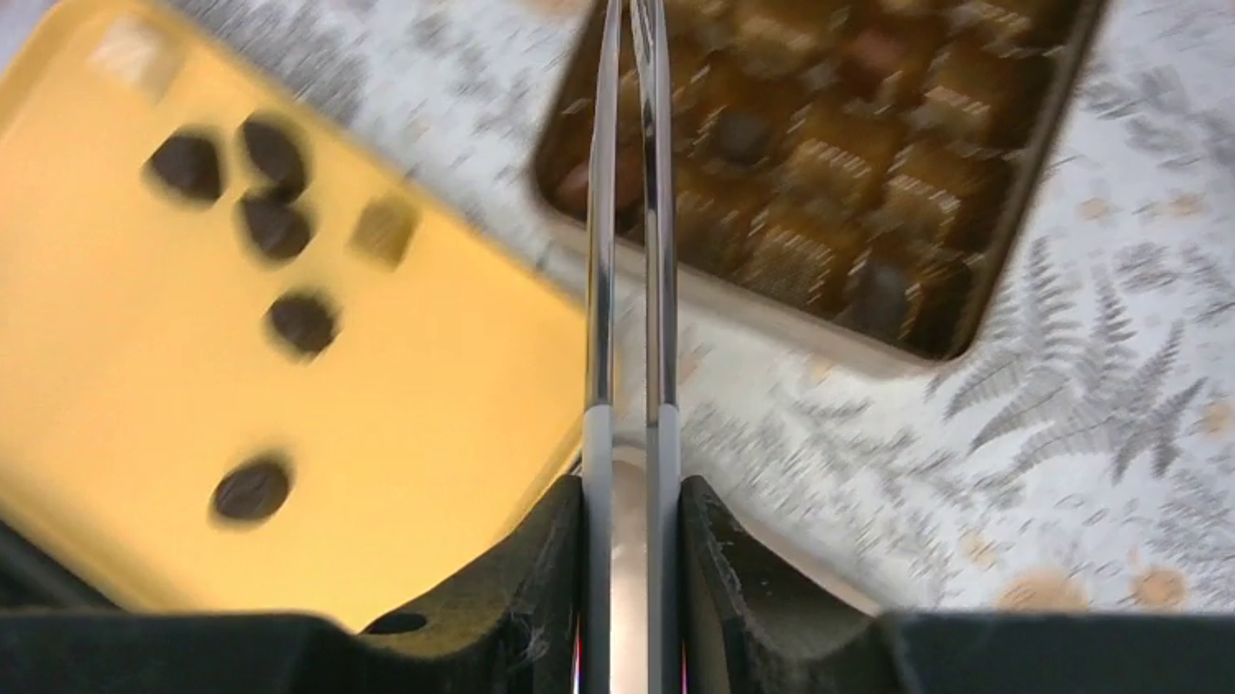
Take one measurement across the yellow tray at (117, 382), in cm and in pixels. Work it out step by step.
Real size: about 22.8 cm
Edges: (68, 566), (369, 155)
Apparent size = sqrt((369 - 68)^2 + (566 - 155)^2) = 509 px
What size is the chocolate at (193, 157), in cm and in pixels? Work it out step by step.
Real size: about 2.9 cm
Edges: (176, 193), (205, 135)
Apparent size = sqrt((205 - 176)^2 + (193 - 135)^2) = 65 px
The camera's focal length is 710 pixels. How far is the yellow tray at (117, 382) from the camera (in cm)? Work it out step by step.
Distance = focal length * real size / apparent size = 710 * 22.8 / 509 = 31.8 cm
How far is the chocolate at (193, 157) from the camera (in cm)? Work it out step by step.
Distance = focal length * real size / apparent size = 710 * 2.9 / 65 = 31.7 cm
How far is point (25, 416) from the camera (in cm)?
32.2
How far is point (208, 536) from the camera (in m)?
0.32
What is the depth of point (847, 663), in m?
0.04
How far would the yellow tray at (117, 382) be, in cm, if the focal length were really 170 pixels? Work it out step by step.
Distance = focal length * real size / apparent size = 170 * 22.8 / 509 = 7.6 cm
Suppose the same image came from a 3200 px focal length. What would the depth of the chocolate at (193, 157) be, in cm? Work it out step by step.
Distance = focal length * real size / apparent size = 3200 * 2.9 / 65 = 142.8 cm
